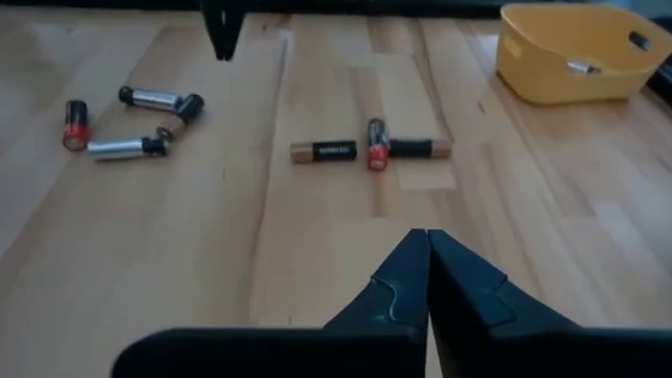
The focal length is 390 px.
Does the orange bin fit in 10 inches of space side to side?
Yes
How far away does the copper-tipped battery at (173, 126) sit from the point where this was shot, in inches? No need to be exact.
12
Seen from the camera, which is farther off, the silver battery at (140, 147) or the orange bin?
orange bin
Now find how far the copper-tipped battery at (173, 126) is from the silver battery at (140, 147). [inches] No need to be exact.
1
